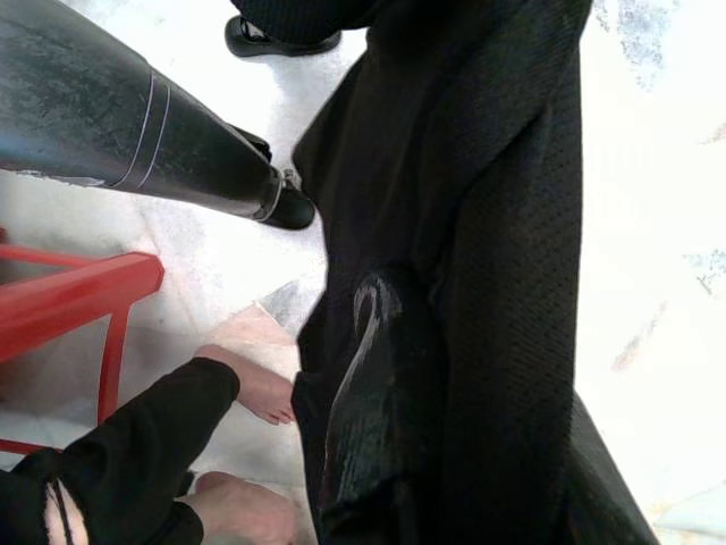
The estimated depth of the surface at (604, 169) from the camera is 790 mm.
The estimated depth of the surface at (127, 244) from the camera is 789 mm.
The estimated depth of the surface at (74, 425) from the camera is 842 mm.
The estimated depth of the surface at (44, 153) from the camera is 201 mm.
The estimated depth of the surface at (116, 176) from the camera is 243 mm.
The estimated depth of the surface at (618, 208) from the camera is 797 mm.
